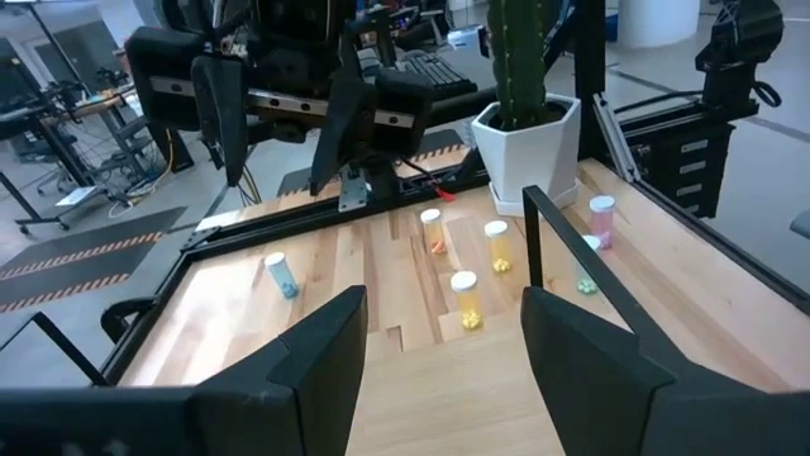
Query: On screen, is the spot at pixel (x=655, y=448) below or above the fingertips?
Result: below
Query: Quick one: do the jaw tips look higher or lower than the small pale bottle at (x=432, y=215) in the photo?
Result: lower
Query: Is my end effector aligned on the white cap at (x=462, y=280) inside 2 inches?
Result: no
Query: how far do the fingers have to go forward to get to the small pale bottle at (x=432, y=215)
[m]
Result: 0.42 meters
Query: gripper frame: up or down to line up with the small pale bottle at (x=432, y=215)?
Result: down
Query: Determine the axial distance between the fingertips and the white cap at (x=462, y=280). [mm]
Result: 277 millimeters
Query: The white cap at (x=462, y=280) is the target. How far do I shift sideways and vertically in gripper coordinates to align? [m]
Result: right by 0.04 meters; down by 0.13 meters
